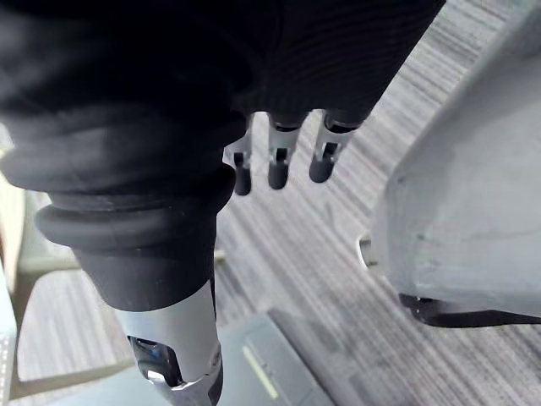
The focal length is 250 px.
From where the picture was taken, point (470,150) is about 12.2 centimeters away.
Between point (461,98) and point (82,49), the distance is 16.2 centimeters.
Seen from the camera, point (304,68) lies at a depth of 7.4 centimeters.
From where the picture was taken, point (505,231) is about 11.2 centimeters away.
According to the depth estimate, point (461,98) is 13.1 centimeters from the camera.
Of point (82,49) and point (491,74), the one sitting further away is point (491,74).
